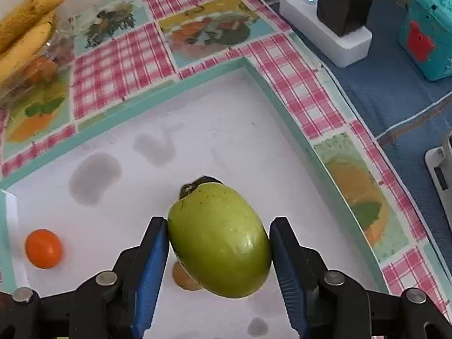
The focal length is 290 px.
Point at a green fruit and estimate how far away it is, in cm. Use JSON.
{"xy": [216, 233], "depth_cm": 10.3}
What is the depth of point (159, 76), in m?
0.290
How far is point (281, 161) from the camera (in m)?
0.232
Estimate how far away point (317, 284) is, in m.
0.073
